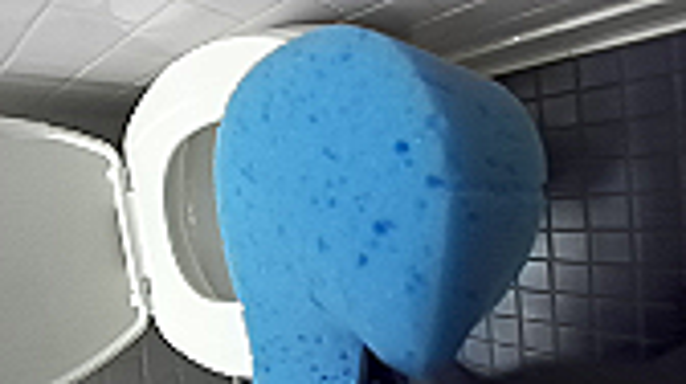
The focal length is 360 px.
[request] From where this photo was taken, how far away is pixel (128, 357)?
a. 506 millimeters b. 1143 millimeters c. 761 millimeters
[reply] c.
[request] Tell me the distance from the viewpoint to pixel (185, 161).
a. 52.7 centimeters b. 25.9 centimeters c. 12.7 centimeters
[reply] a.
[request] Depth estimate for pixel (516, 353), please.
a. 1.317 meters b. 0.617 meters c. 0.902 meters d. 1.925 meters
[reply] b.
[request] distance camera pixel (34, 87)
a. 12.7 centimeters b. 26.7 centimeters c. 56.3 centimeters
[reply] c.
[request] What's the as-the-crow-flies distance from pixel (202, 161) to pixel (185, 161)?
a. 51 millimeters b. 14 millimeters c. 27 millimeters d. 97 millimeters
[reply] c.
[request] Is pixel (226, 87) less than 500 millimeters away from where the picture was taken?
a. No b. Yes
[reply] b.
